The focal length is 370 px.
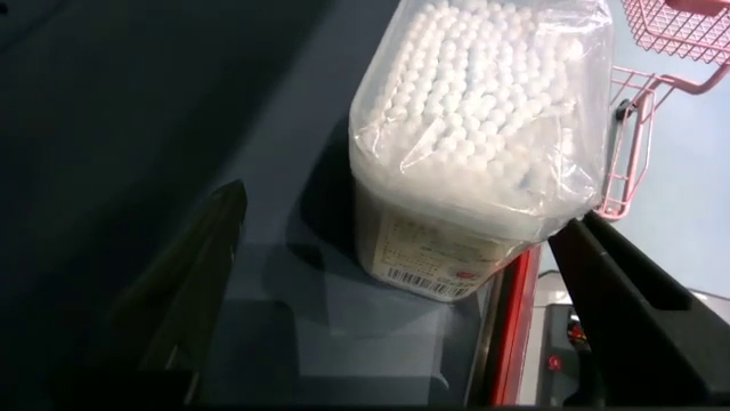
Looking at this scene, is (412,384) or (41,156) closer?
(412,384)

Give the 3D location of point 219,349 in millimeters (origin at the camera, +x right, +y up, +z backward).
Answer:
(-56, -54, -145)

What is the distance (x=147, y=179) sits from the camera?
7.16 inches

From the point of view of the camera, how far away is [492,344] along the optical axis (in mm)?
144

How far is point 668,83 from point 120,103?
135.3cm

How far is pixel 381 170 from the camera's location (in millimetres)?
89

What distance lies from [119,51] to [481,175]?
23.4 centimetres

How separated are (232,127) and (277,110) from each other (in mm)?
25

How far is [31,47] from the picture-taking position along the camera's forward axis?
8.48 inches

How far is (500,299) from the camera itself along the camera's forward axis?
15.3 centimetres

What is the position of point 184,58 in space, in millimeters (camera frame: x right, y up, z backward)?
(-105, 89, -217)

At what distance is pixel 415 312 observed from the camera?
151mm

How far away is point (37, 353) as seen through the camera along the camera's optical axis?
0.14 metres

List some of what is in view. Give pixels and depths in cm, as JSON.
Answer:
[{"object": "tub", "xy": [479, 160], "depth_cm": 8.8}, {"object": "pink cart", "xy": [673, 47], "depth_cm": 64.3}]

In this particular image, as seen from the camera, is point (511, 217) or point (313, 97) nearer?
point (511, 217)

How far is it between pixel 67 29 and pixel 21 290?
6.41 inches

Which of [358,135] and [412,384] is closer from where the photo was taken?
[358,135]

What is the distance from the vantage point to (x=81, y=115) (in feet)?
0.65
